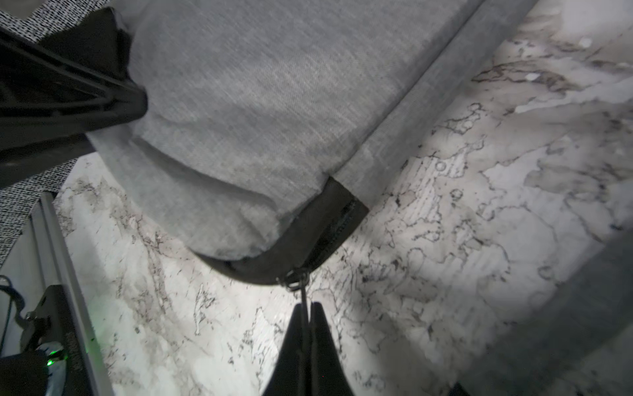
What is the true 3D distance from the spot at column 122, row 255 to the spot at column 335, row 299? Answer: About 0.237 m, straight-line.
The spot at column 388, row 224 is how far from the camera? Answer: Somewhere near 0.122 m.
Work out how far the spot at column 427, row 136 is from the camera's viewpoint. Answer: Maybe 0.126 m.
